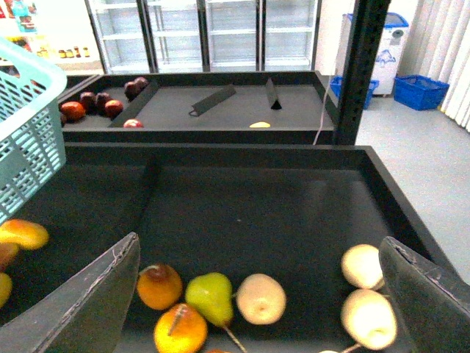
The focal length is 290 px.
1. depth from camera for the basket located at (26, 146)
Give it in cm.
37.5
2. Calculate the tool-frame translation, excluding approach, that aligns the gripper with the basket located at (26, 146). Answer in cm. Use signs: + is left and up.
+28.0, -8.1
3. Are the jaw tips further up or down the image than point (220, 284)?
up
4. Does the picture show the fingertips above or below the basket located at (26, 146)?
below
